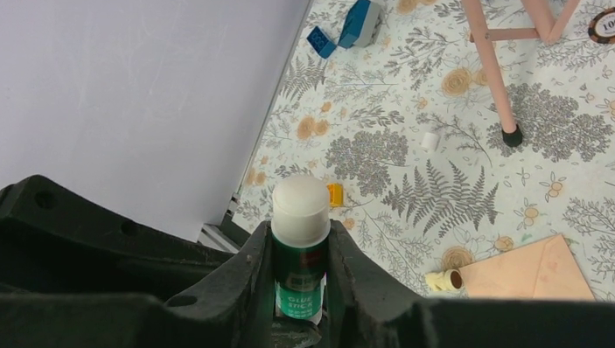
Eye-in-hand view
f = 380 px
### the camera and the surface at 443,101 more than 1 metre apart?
no

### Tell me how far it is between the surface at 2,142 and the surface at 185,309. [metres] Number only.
0.687

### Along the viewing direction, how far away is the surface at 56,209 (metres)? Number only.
0.140

